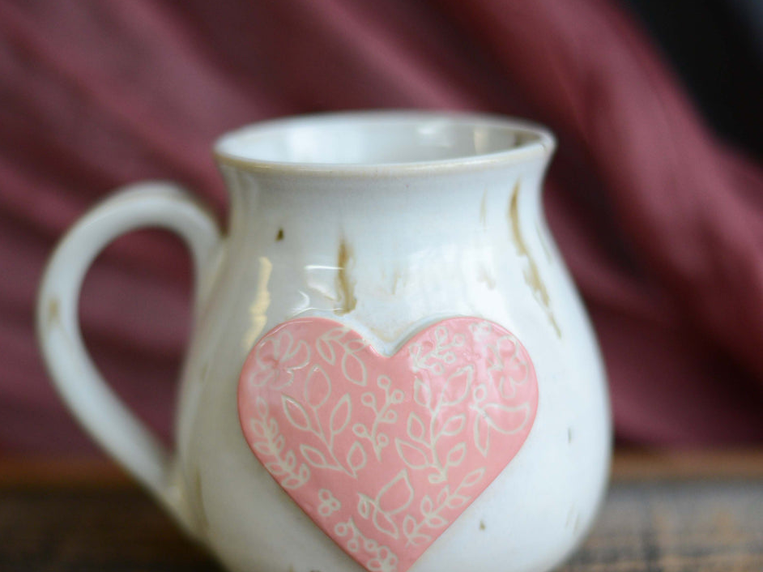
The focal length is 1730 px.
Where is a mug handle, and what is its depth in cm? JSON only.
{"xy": [70, 340], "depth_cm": 40.2}
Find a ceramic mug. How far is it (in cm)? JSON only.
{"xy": [362, 364], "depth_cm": 35.8}
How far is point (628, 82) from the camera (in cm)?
45.4
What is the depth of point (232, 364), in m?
0.372
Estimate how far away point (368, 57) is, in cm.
46.3
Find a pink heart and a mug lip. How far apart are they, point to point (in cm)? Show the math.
Pink heart: at (385, 428), depth ≈ 35.7 cm
Mug lip: at (390, 168), depth ≈ 35.7 cm
Gap across the image ≈ 5.4 cm
Depth gap = 35.7 - 35.7 = 0.0 cm
Straight-line distance = sqrt(gap across the image^2 + depth gap^2) = sqrt(5.4^2 + 0.0^2) = 5.4 cm
